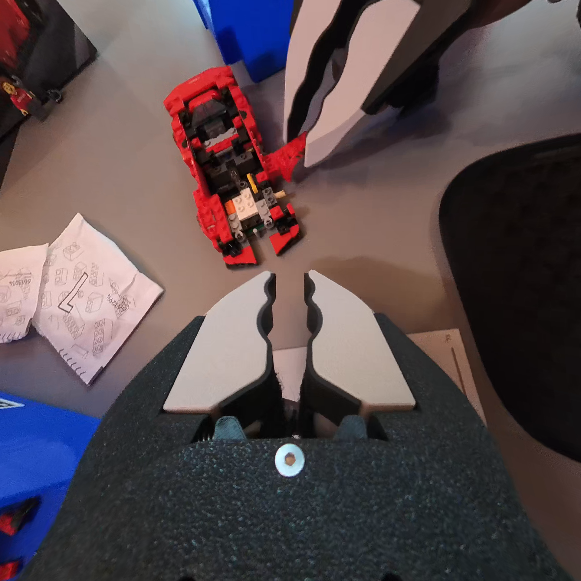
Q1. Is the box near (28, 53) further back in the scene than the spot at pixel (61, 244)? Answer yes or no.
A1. Yes.

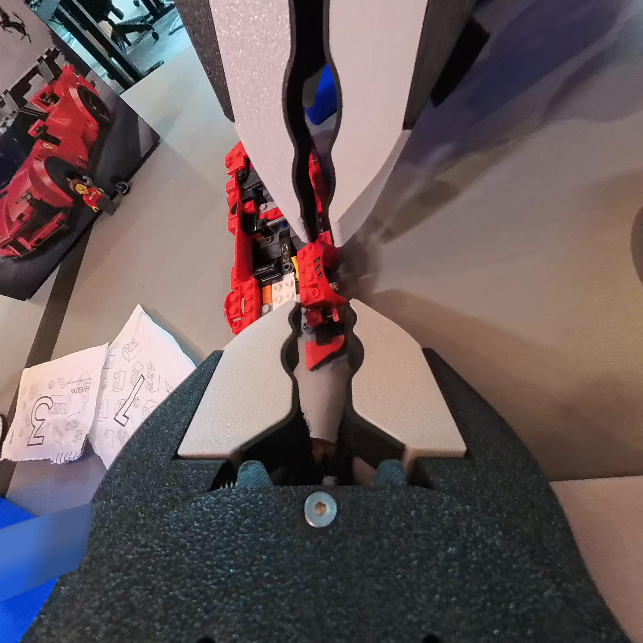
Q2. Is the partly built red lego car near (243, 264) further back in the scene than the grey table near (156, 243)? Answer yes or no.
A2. No.

